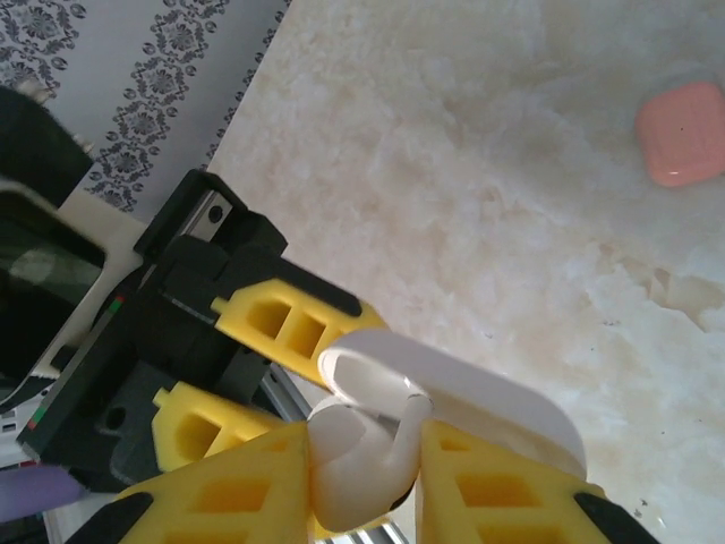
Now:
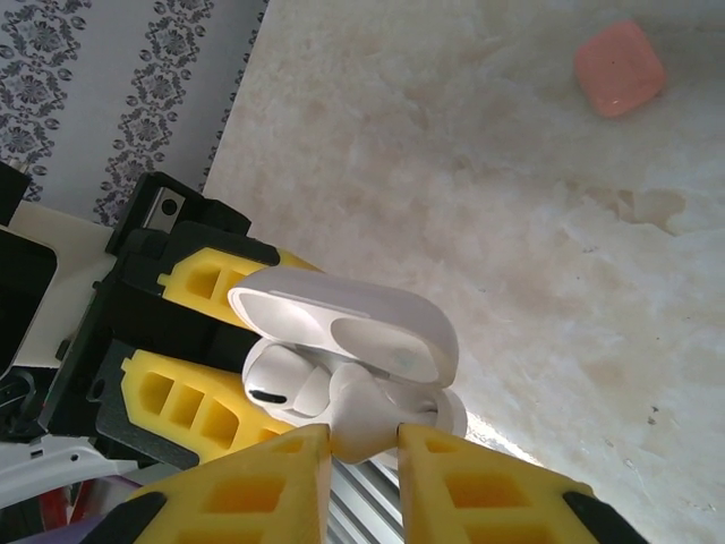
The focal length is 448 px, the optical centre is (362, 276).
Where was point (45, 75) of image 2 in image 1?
[56, 9]
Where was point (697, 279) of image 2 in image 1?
[719, 383]
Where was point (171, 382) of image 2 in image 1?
moved
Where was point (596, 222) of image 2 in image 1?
[623, 295]
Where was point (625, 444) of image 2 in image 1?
hidden
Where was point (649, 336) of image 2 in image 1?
[654, 427]
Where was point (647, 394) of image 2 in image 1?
[639, 486]
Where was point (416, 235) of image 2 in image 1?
[430, 260]
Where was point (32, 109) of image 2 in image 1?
[38, 45]
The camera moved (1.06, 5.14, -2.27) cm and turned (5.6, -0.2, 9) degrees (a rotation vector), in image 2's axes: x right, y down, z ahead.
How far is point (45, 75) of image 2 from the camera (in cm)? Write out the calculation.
Same point in image 1: (56, 9)
Lens distortion: small
Corrected for the turn = (56, 9) rotated by (-5.6, 0.2, -9) degrees = (39, 113)
Disparity in y = 113 - 75 = 38 px
Pixels from centre = 113 - 276 = -163 px
Depth = (focal length * move down - pixels from centre * move ahead) / disparity = (448 * 5.14 - (-163) * (-2.27)) / 38 = (2302.72 - 370.01) / 38 = 1932.71 / 38 = 50.9 cm
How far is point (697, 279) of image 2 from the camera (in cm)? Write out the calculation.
Same point in image 1: (719, 383)
Lens distortion: small
Corrected for the turn = (719, 383) rotated by (-5.6, 0.2, -9) degrees = (746, 371)
Disparity in y = 371 - 279 = 92 px
Pixels from centre = 371 - 276 = 95 px
Depth = (focal length * move down - pixels from centre * move ahead) / disparity = (448 * 5.14 - 95 * (-2.27)) / 92 = (2302.72 - (-215.65)) / 92 = 2518.37 / 92 = 27.4 cm
